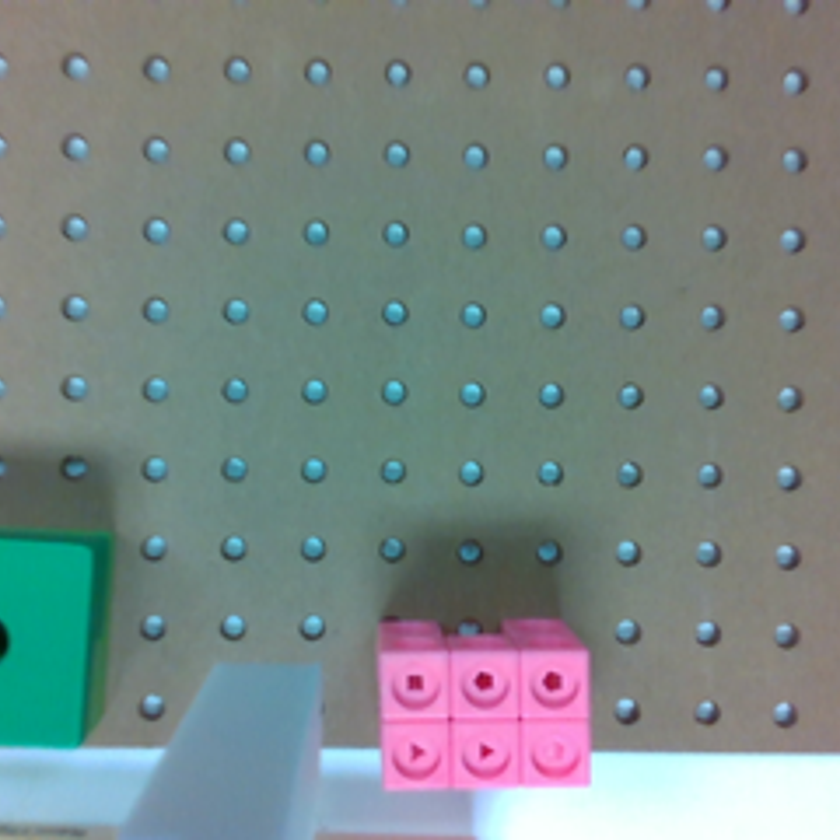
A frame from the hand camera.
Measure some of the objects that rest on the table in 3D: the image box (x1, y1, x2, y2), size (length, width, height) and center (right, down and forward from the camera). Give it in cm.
pink plastic block: [378, 620, 448, 721]; [2.2, 1.9, 4.1]; [-0.3, 7.3, 32.3] cm

